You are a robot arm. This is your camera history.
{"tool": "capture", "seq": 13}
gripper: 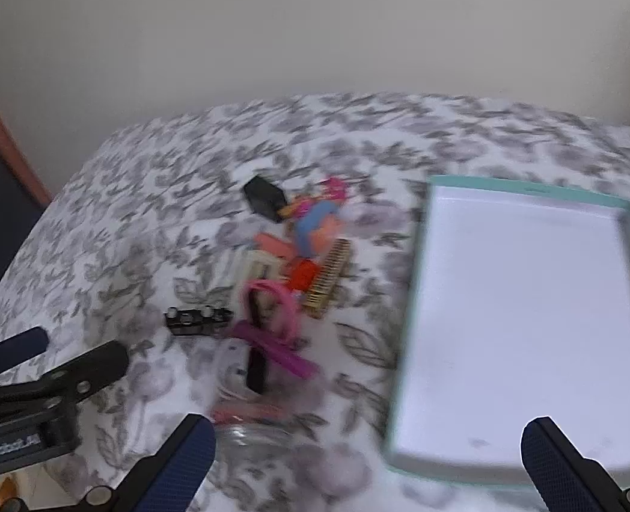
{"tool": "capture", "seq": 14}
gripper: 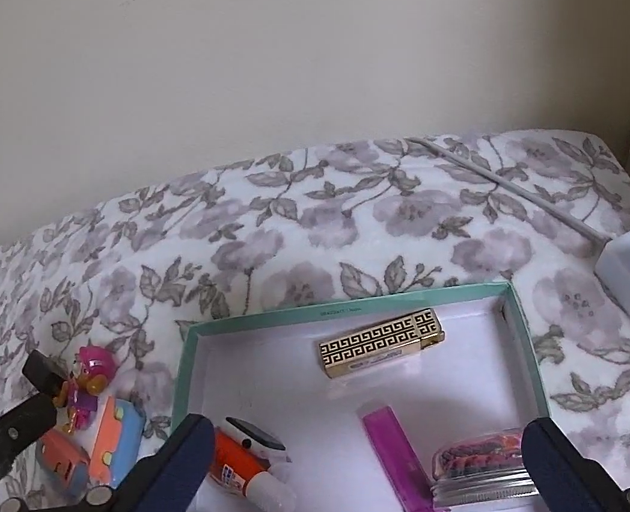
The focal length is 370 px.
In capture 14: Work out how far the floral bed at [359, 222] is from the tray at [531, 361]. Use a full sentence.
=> The straight-line distance between the floral bed at [359, 222] and the tray at [531, 361] is 18.7 cm.
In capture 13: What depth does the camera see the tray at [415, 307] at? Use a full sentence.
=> Looking through the camera, the tray at [415, 307] is about 28.1 cm away.
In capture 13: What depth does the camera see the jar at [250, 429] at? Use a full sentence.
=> The photo places the jar at [250, 429] at a depth of 22.6 cm.
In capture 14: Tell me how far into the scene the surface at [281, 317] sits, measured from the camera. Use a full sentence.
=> In camera coordinates, the surface at [281, 317] has a depth of 25.0 cm.
